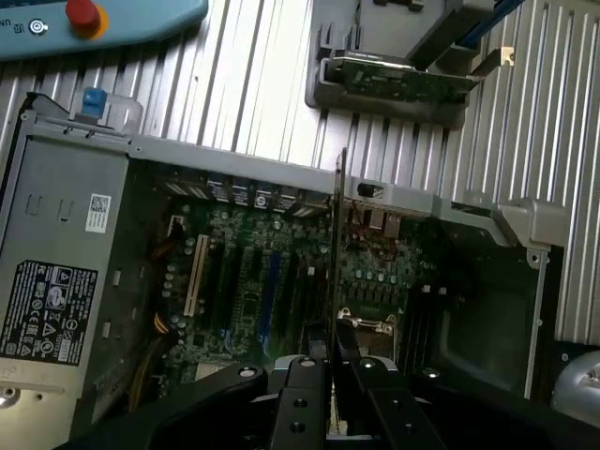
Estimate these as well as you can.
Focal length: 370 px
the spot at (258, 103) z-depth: 43.4 cm
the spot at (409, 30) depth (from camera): 45.8 cm
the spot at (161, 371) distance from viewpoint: 38.5 cm
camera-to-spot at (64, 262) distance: 24.3 cm
